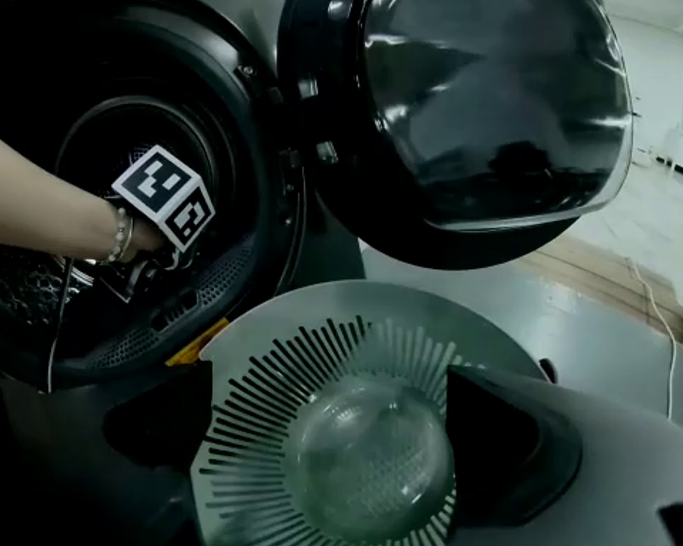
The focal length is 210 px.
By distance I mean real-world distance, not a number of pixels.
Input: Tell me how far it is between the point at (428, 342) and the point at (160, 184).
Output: 33.9 centimeters
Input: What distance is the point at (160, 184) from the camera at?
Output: 15.5 centimeters
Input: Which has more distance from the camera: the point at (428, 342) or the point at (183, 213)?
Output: The point at (428, 342)
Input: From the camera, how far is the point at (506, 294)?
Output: 50.6 centimeters
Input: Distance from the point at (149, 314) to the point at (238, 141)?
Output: 24.9 centimeters
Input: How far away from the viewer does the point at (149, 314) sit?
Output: 22.2 centimeters
